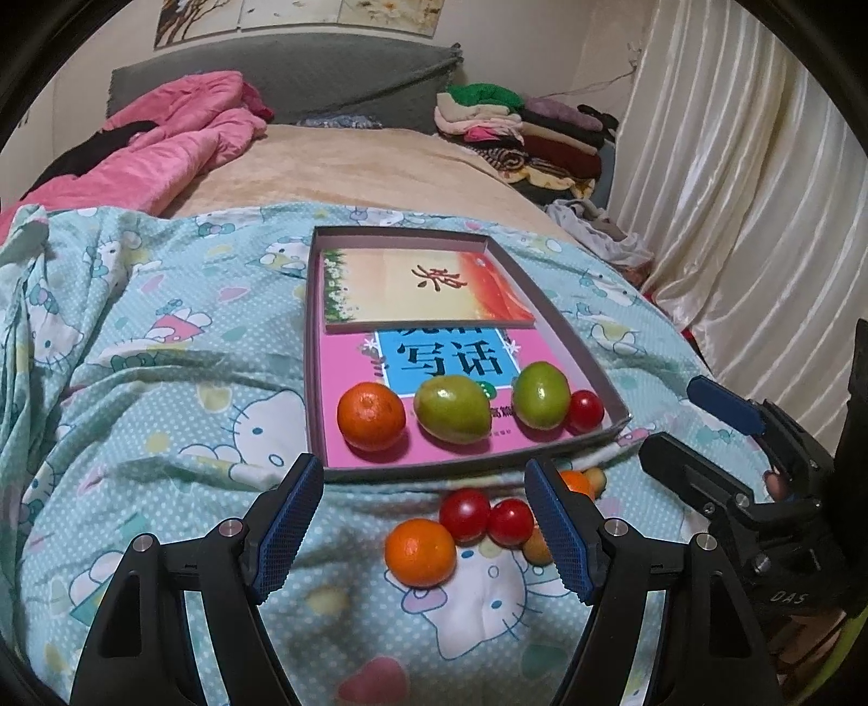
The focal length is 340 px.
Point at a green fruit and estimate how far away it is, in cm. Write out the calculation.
Location: (450, 405)
Endpoints: (414, 410), (489, 410)
Apparent span = 489 - 414 = 75 px
Real span ~ 4.6 cm
Depth = focal length * real span / apparent span = 340 * 4.6 / 75 = 20.9 cm
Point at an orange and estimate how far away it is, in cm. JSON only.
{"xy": [420, 547], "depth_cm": 15.1}
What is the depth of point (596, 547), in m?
0.064
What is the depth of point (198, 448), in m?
0.173
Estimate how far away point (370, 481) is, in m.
0.170
